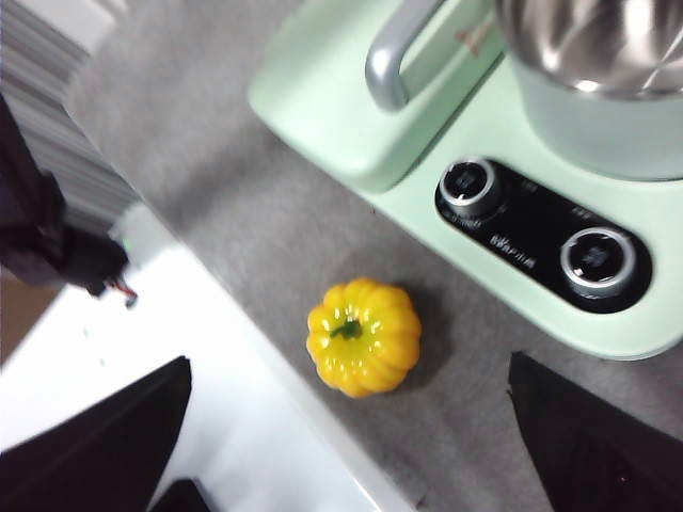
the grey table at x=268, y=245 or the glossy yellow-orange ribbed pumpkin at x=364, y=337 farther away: The grey table
